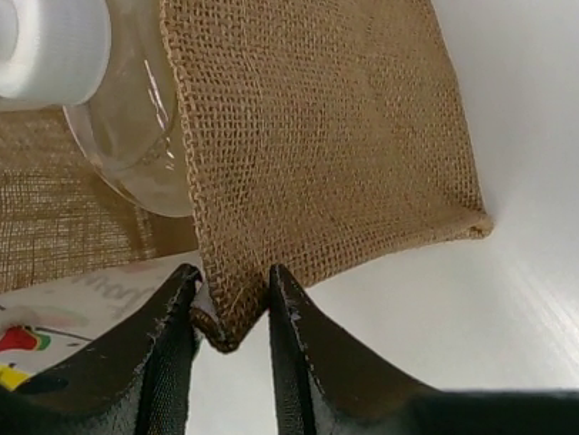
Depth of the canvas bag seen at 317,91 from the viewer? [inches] about 6.5 inches
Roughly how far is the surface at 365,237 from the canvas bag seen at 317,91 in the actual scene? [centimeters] about 4.6 centimeters
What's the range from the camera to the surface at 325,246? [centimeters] about 15.5 centimeters
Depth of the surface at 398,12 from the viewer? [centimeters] about 21.6 centimeters
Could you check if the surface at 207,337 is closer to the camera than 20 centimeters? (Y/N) Y
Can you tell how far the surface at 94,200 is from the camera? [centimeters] about 30.1 centimeters
